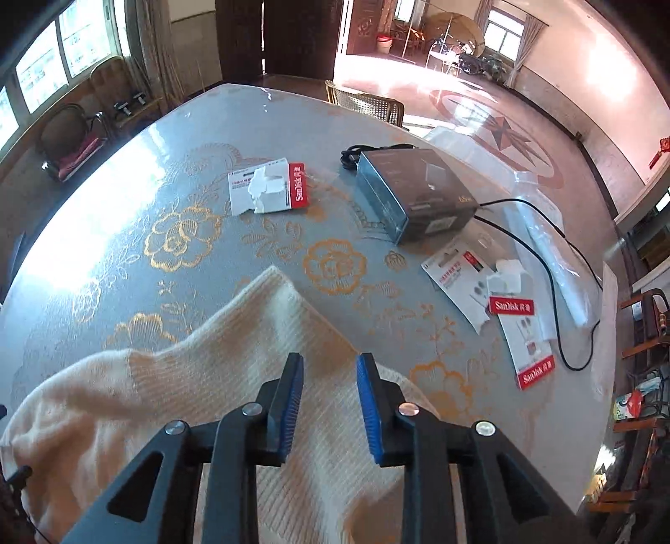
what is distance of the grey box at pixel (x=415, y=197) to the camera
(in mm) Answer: I'd estimate 211 millimeters.
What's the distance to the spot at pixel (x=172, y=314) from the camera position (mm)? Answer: Looks like 186 millimeters.
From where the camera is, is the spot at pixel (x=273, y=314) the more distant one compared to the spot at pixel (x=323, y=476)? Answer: yes
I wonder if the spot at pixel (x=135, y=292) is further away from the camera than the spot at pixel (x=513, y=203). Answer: no
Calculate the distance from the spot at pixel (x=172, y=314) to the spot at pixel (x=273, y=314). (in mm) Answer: Roughly 92 millimeters in a straight line.
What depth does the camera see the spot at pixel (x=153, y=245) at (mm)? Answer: Close to 212 millimeters.
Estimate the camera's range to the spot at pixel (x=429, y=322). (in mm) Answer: Its depth is about 200 millimeters.
